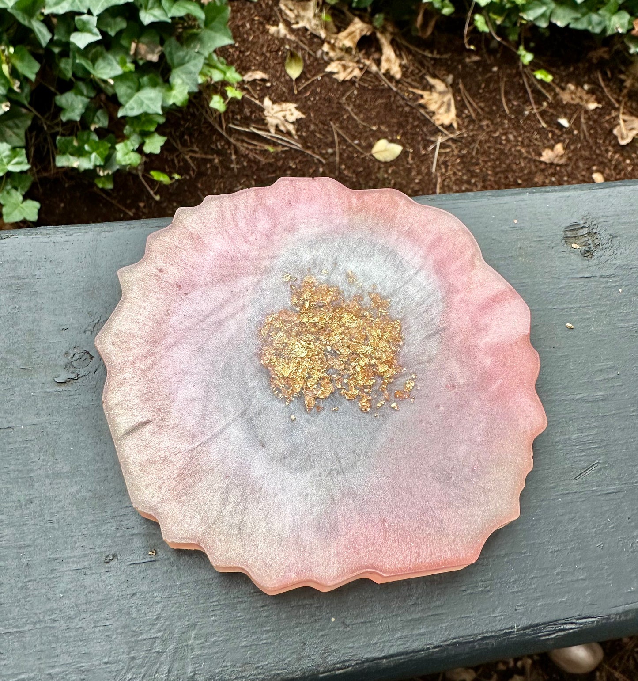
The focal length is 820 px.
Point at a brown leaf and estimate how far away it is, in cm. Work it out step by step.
Position in the image: (439, 102)
Edge pixels: (426, 75), (455, 129)
Size in pixels = √((455 - 426)² + (129 - 75)²) = 61 px
Real size ≈ 3.2 cm
Distance = focal length · real size / size in pixels = 820 · 3.2 / 61 = 43.0 cm
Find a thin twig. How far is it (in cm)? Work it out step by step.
Position in the image: (279, 138)
Edge pixels: (228, 123), (325, 159)
Size in pixels = √((325 - 228)² + (159 - 123)²) = 103 px
Real size ≈ 5.2 cm
Distance = focal length · real size / size in pixels = 820 · 5.2 / 103 = 41.4 cm
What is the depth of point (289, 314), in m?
0.255
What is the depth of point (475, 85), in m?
0.430
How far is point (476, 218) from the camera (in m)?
0.302
